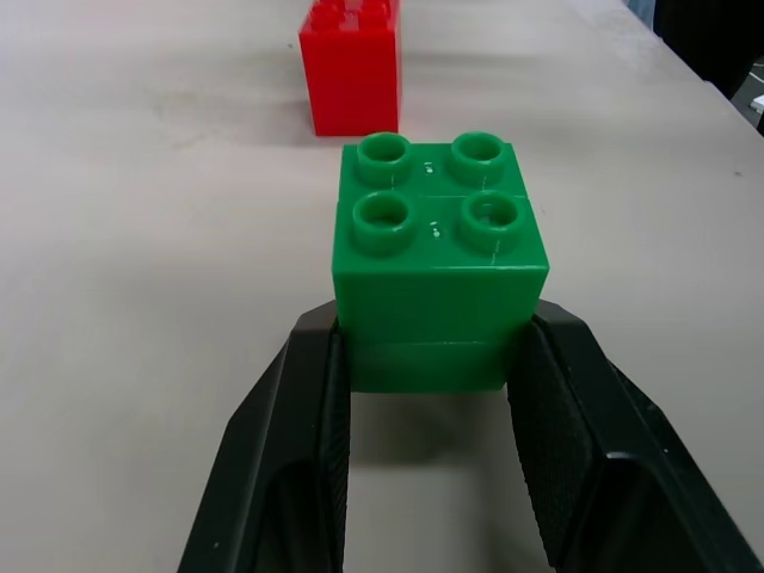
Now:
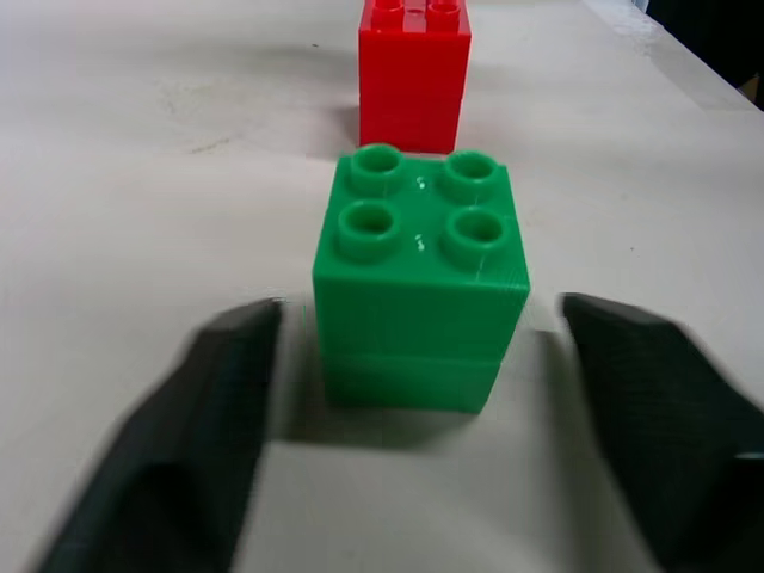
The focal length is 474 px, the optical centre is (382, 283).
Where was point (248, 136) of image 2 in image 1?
[224, 130]
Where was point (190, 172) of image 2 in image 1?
[171, 163]
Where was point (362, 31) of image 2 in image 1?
[303, 34]
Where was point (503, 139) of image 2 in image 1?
[453, 120]
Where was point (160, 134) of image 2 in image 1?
[149, 132]
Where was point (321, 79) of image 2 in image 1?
[295, 75]
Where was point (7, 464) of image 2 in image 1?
[9, 396]
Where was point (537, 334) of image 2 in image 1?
hidden
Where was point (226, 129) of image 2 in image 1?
[205, 125]
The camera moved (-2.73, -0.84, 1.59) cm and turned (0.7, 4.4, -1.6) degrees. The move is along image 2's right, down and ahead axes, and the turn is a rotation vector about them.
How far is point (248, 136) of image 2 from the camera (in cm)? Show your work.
Match in image 1: (224, 130)
Lens distortion: small
Without the rotation = (224, 130) rotated by (-0.7, -4.4, 1.6) degrees = (188, 127)
Parallax in x = 188 − 248 = -60 px
Pixels from centre = 188 − 382 = -194 px
Depth = (focal length × move right − pixels from centre × move ahead) / parallax = (474 × (-2.73) − (-194) × 1.59) / (-60) = (-1294.02 − (-308.46)) / (-60) = -985.56 / (-60) = 16.4 cm
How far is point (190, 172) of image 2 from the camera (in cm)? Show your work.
Match in image 1: (171, 163)
Lens distortion: small
Without the rotation = (171, 163) rotated by (-0.7, -4.4, 1.6) degrees = (130, 158)
Parallax in x = 130 − 190 = -60 px
Pixels from centre = 130 − 382 = -252 px
Depth = (focal length × move right − pixels from centre × move ahead) / parallax = (474 × (-2.73) − (-252) × 1.59) / (-60) = (-1294.02 − (-400.68)) / (-60) = -893.34 / (-60) = 14.9 cm
